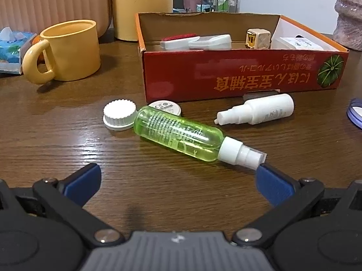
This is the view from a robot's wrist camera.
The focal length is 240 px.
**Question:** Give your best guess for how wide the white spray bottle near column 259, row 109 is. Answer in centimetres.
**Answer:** 2.9

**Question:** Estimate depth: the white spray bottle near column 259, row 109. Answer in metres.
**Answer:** 0.262

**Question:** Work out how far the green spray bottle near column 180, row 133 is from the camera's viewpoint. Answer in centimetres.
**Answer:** 22.1

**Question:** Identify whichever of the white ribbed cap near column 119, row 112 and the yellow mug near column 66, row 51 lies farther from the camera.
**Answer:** yellow mug

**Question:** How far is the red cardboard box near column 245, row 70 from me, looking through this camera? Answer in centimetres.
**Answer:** 30.1

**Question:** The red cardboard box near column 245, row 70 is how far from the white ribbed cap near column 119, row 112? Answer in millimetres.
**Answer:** 165

